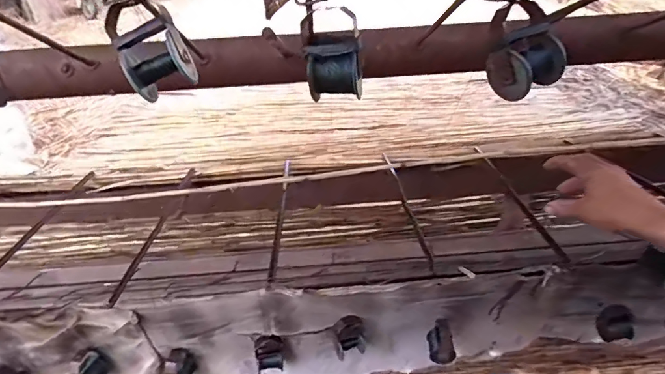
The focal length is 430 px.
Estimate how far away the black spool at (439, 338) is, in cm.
77.4
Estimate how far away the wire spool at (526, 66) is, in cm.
37.5
